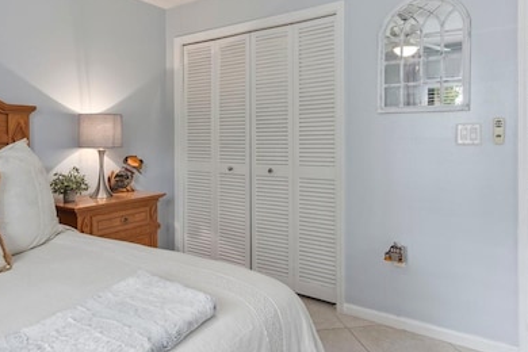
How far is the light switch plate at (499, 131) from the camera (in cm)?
216.4
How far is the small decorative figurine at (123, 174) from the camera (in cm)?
306.1
